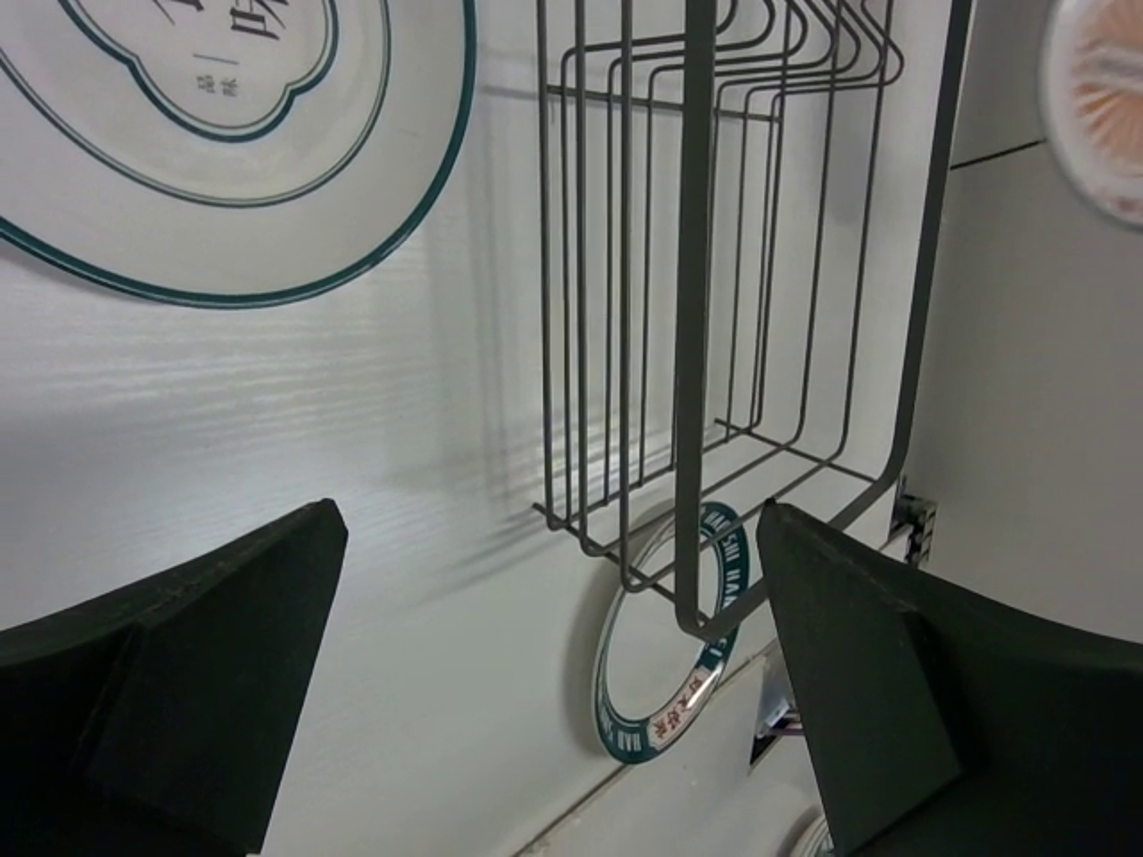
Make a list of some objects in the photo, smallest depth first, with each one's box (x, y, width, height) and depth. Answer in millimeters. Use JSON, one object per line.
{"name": "black wire rack", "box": [536, 0, 434, 641], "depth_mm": 213}
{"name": "white plate green rim", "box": [593, 502, 157, 262], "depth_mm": 466}

